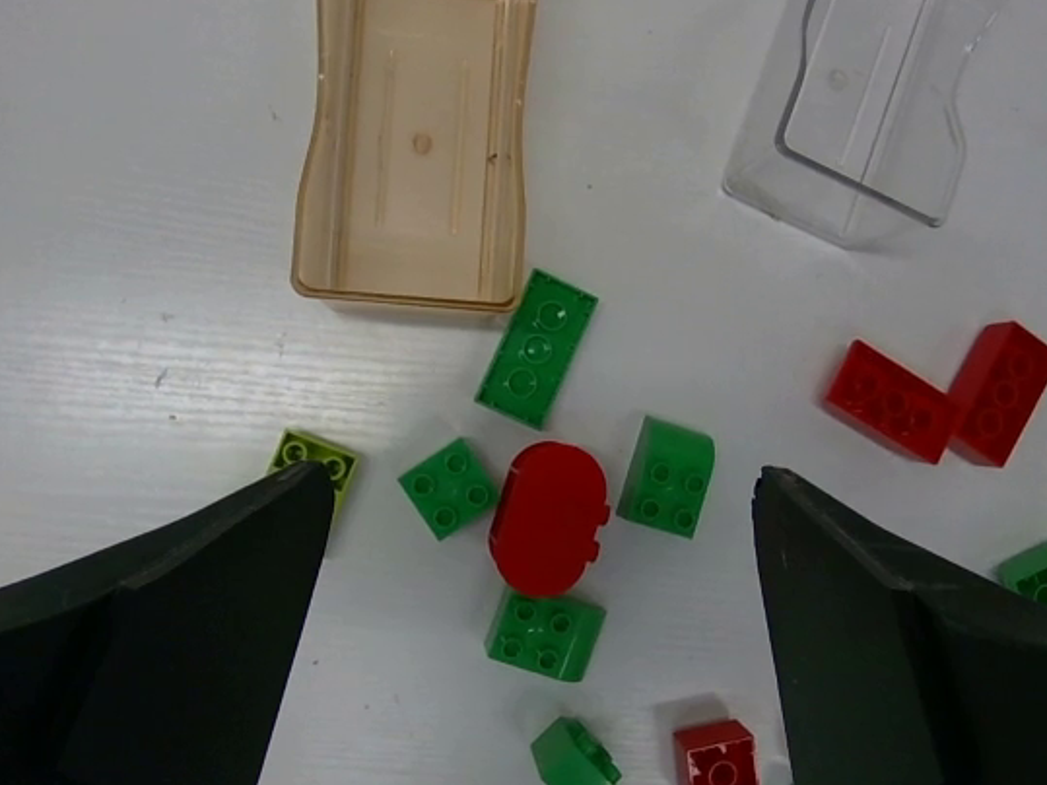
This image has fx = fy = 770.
Input: What size is the green brick at pixel [535, 352] along its longest edge? [centimeters]
Output: It's about 6cm long.
Input: Determine whether the green brick at pixel [535, 352] is narrower than 2cm. True or false?
Output: false
Input: How much jaw opening does the green lego at pixel [673, 459] require? [centimeters]
Output: That'd be about 3cm.
Input: how far the tan container at pixel [410, 206] from the green lego at pixel [673, 459]
[centimeters]
Output: Looks like 16cm.
